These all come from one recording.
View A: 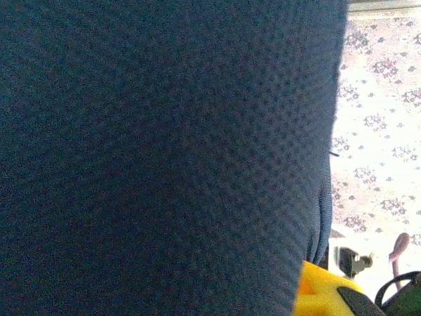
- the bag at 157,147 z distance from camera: 50 millimetres
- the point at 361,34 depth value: 590 millimetres
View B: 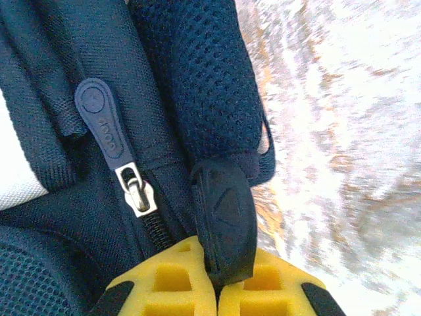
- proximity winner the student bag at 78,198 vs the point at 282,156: the student bag at 78,198
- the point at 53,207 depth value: 95 millimetres
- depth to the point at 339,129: 140 millimetres
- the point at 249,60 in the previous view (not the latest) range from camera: 52 millimetres
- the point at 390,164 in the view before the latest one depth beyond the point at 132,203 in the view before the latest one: 529 millimetres
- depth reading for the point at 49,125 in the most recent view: 83 millimetres
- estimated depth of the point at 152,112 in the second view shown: 91 millimetres
